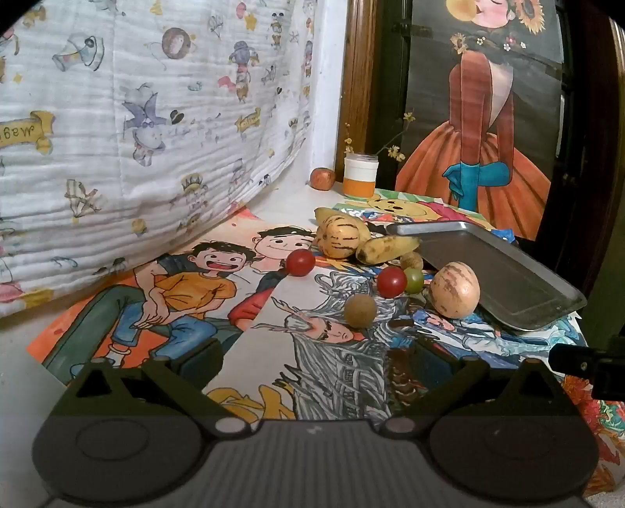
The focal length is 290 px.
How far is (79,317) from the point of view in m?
0.18

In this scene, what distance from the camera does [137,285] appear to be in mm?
237

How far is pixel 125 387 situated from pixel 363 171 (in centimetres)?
66.3

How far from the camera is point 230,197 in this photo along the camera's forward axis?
0.37m

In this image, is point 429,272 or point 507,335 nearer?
point 507,335

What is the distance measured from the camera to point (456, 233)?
0.48m

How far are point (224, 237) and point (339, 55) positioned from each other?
61.9cm

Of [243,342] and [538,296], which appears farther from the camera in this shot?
[538,296]

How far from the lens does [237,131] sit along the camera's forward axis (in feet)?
1.09

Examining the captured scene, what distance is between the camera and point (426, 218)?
57.9 centimetres

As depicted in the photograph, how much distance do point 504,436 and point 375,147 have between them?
988 mm

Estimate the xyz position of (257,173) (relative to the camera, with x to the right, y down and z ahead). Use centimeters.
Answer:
(-9.2, -15.7, 44.2)

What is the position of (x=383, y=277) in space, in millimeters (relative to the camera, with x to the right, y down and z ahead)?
(66, 6, 276)

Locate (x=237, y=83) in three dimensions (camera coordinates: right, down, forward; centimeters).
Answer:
(-9.6, -23.3, 29.5)

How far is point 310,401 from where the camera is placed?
15.3 cm

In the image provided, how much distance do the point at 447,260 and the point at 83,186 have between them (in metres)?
0.42

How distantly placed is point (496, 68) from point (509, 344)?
0.98 meters

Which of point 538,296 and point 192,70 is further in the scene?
point 538,296

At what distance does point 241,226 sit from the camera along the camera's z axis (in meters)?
0.41

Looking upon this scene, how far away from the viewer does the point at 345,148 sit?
28.64 inches

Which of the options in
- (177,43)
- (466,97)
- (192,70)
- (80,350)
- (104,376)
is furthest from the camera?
(466,97)

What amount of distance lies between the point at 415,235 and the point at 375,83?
55.2 centimetres

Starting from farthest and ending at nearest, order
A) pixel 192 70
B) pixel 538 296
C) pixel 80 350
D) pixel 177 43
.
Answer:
pixel 538 296
pixel 192 70
pixel 177 43
pixel 80 350
